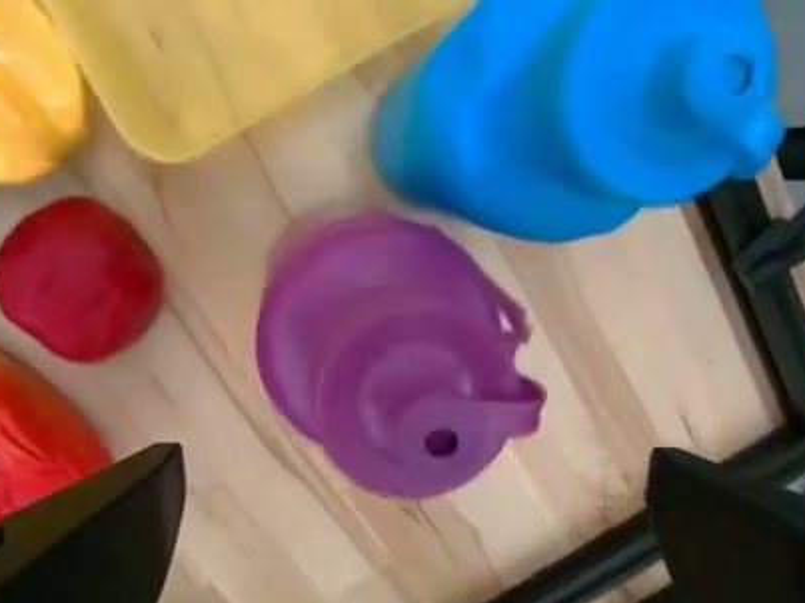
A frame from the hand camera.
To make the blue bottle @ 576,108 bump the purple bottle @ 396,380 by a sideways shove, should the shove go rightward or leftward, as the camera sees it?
Leftward.
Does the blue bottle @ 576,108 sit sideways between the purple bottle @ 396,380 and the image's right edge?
Yes.
